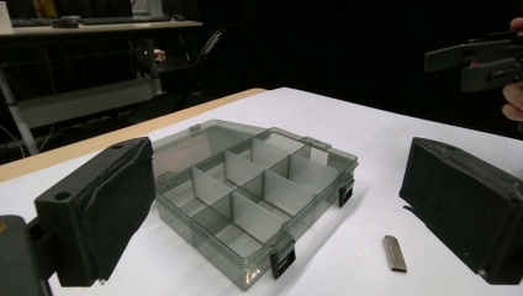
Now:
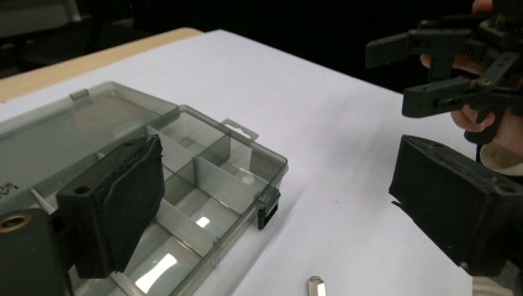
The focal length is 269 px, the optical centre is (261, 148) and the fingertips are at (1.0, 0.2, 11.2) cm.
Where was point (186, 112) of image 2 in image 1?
[275, 133]
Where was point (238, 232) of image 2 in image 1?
[325, 203]
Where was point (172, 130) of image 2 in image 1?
[263, 145]
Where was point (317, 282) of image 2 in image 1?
[391, 239]
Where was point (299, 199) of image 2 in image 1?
[367, 191]
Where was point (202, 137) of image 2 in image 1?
[288, 148]
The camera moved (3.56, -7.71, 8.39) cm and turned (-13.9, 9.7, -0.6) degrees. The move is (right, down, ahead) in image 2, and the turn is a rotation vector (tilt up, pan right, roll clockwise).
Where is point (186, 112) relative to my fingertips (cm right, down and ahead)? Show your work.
Match in image 1: (275, 133)
Lens distortion: small
Without the rotation = (275, 133) rotated by (13.9, -9.7, 0.6) degrees = (229, 65)
Disparity in y = 65 − 112 = -47 px
Pixels from centre = 65 − 148 = -83 px
Depth = (focal length × move down − pixels from centre × move ahead) / disparity = (269 × (-7.71) − (-83) × 8.39) / (-47) = (-2073.99 − (-696.37)) / (-47) = -1377.62 / (-47) = 29.3 cm
Right of the camera = (x − centre x) × depth / focal length = (186 − 261) × 29.3 / 269 = -8.2 cm
Down from the camera = (y − centre y) × depth / focal length = (112 − 148) × 29.3 / 269 = -3.9 cm
From the fingertips = (right, down, depth) − fingertips = (-8.2, -3.9, 29.3) − (1.0, 0.2, 11.2) = (-9.2, -4.1, 18.1) cm
If I closed now, would that point be between the fingertips? no
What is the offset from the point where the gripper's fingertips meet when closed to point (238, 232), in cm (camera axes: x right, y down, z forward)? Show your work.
Match in image 1: (325, 203)
Lens distortion: small
Without the rotation = (325, 203) rotated by (13.9, -9.7, 0.6) degrees = (277, 137)
Disparity in y = 137 − 232 = -95 px
Pixels from centre = 137 − 148 = -11 px
Depth = (focal length × move down − pixels from centre × move ahead) / disparity = (269 × (-7.71) − (-11) × 8.39) / (-95) = (-2073.99 − (-92.29)) / (-95) = -1981.7 / (-95) = 20.9 cm
Right of the camera = (x − centre x) × depth / focal length = (238 − 261) × 20.9 / 269 = -1.8 cm
Down from the camera = (y − centre y) × depth / focal length = (232 − 148) × 20.9 / 269 = 6.5 cm
From the fingertips = (right, down, depth) − fingertips = (-1.8, 6.5, 20.9) − (1.0, 0.2, 11.2) = (-2.8, 6.3, 9.7) cm
If I closed now, would that point be between the fingertips? no
